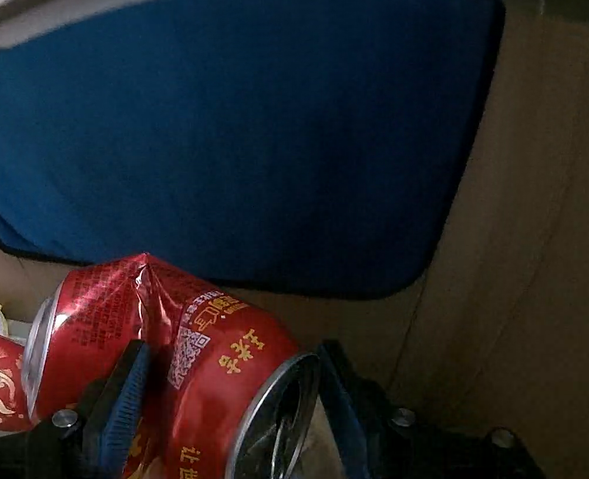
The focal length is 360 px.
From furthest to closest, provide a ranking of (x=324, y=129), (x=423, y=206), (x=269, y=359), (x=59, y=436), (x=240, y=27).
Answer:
(x=423, y=206), (x=324, y=129), (x=240, y=27), (x=269, y=359), (x=59, y=436)

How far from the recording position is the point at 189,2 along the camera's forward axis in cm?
15.9

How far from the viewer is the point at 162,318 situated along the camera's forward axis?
0.107 meters

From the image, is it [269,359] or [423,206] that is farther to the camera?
[423,206]

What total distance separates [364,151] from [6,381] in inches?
8.89

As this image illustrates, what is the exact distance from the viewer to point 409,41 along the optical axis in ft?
0.552

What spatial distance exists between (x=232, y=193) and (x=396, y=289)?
0.143 metres

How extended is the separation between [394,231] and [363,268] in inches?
1.43

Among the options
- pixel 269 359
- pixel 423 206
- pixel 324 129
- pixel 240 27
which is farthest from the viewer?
pixel 423 206

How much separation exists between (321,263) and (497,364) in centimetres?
15.9

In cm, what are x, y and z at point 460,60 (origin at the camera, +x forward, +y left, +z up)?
(17.2, -9.8, 10.0)

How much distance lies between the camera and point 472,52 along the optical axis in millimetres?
169

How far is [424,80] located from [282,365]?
16.9 cm

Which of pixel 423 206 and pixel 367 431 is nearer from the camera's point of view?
pixel 367 431

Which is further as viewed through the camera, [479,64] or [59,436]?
[479,64]

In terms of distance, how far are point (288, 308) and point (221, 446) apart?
8.32 inches

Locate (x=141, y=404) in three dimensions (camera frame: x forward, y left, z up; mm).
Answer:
(89, 43, -47)

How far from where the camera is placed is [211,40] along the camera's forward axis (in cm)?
17.1

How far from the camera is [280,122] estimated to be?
0.197 metres

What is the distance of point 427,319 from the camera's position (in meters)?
0.293

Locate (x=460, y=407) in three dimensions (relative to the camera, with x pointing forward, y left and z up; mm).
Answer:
(278, -156, -146)

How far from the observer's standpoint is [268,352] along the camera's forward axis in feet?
0.298

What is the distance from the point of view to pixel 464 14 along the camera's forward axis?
15.7 cm
